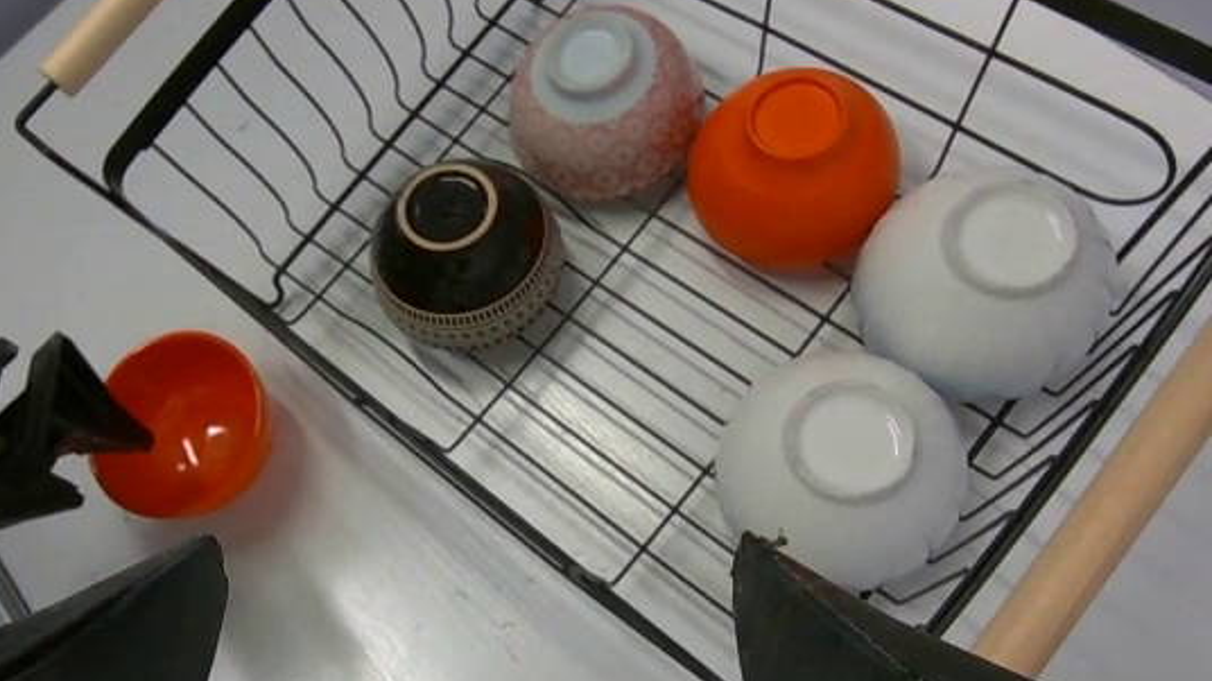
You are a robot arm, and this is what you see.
A puck slides from the wooden handle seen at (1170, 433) horizontally toward the right border of the image. Will it go over the image's central vertical line?
No
If the robot grabbed at the view's centre and missed the wooden handle, which way should the next attempt move, right or left?
Right
